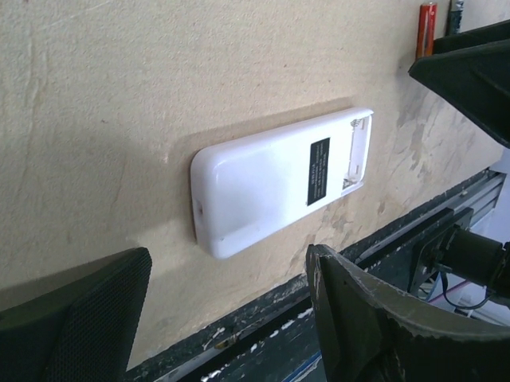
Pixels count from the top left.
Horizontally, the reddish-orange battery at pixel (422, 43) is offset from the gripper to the right.
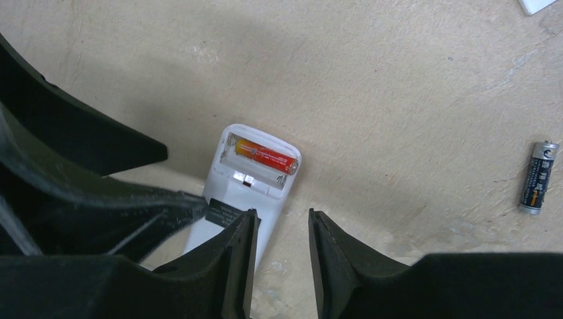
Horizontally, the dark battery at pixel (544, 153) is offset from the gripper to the right.
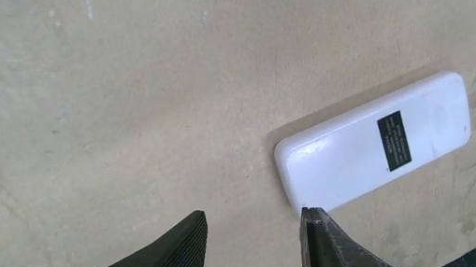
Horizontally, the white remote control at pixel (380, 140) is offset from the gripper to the right.
